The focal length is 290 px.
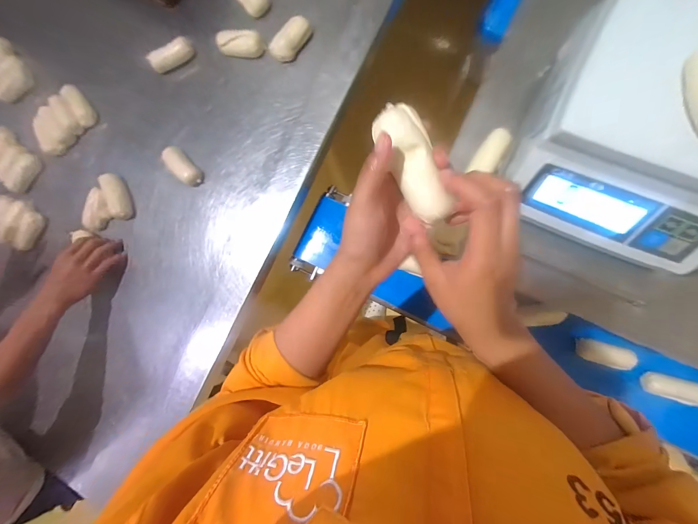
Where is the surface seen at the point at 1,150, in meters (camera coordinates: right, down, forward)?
(-0.777, -0.250, 0.657)

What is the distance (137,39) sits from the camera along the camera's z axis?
0.63 metres

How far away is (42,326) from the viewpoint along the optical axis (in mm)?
573

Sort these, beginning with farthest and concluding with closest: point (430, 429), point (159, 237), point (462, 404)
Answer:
point (159, 237)
point (462, 404)
point (430, 429)

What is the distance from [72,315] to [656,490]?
0.91 m

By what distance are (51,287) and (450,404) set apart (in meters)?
0.75

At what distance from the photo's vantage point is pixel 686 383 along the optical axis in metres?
0.55

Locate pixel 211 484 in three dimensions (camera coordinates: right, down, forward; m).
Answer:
(-0.086, 0.139, 0.184)

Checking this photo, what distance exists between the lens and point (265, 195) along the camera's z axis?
577 millimetres

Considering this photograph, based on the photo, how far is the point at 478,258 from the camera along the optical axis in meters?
0.22

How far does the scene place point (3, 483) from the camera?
0.67m

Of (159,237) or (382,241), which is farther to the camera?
(159,237)

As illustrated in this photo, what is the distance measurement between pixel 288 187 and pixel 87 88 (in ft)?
1.63

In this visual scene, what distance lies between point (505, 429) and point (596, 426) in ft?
0.49

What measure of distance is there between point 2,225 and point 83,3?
1.760 feet

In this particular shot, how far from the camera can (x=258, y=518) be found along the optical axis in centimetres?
16.7

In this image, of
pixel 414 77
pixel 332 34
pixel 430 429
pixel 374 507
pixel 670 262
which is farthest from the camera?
pixel 414 77

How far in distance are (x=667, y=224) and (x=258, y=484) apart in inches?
19.60

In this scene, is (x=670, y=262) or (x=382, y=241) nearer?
(x=382, y=241)

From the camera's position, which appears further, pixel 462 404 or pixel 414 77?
pixel 414 77

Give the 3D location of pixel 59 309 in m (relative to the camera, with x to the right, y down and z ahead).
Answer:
(-0.579, 0.094, 0.588)

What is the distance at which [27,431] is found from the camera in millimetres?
636

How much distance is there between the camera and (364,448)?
19.5cm
